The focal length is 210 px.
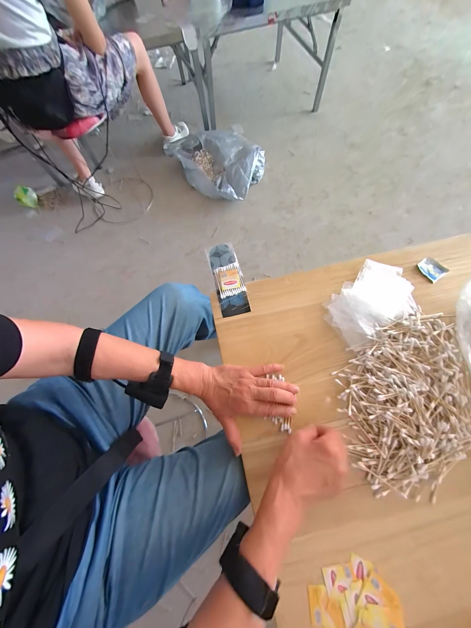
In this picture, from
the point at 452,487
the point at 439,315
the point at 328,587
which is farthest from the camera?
the point at 439,315

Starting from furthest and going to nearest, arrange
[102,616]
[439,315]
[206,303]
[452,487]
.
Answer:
[206,303] > [439,315] > [452,487] > [102,616]

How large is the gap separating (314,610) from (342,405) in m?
0.26

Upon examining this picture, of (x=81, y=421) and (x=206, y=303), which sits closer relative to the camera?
(x=81, y=421)

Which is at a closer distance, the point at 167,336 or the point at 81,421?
the point at 81,421

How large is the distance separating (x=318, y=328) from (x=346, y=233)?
37.64 inches

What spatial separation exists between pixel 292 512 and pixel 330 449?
8.6cm

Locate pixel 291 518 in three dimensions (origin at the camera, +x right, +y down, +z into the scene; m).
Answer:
(0.065, 0.240, 0.248)

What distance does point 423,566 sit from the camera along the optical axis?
0.29 m

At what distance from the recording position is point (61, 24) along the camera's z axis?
977mm

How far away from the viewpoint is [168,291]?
484mm

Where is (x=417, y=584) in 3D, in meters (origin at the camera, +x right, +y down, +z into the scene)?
(0.247, 0.368, 0.287)

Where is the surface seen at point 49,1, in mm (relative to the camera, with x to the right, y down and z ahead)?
(-843, -1413, 959)

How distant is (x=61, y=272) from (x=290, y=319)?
1274 millimetres

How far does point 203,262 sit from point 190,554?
3.262ft

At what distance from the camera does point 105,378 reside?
0.31m

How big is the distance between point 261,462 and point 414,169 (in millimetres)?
1746

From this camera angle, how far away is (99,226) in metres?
1.20

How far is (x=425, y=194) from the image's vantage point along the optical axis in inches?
46.87

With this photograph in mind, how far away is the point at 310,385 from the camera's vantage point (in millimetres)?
381

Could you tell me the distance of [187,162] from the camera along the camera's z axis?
124.6 centimetres

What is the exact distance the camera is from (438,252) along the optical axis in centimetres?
46.3

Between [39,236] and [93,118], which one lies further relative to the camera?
[39,236]
